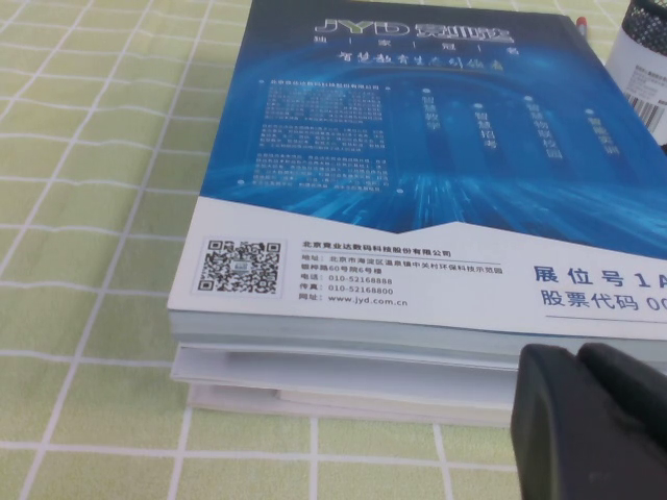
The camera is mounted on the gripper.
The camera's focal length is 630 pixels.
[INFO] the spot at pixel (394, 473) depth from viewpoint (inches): 9.1
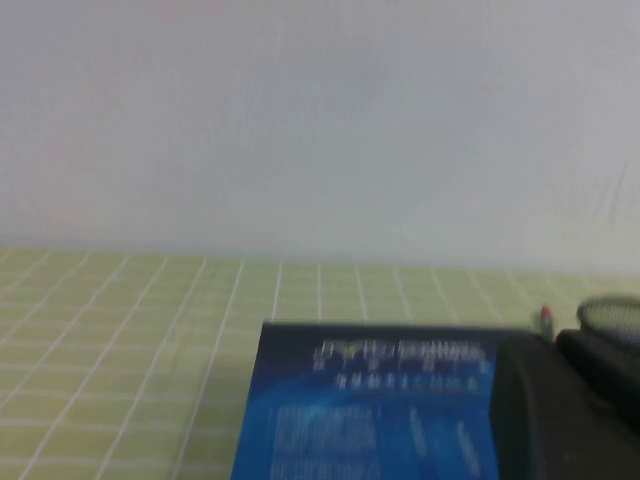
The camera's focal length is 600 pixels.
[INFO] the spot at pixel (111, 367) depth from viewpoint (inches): 20.1
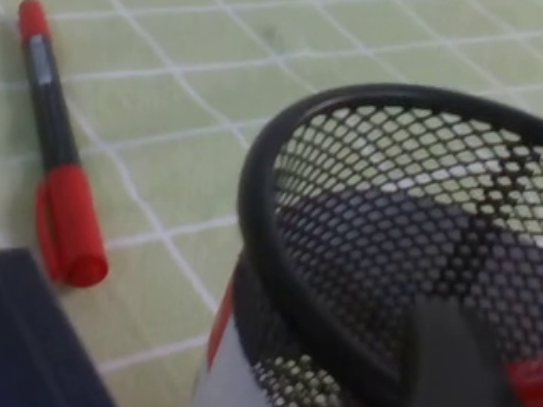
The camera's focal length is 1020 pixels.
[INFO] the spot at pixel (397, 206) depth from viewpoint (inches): 8.4
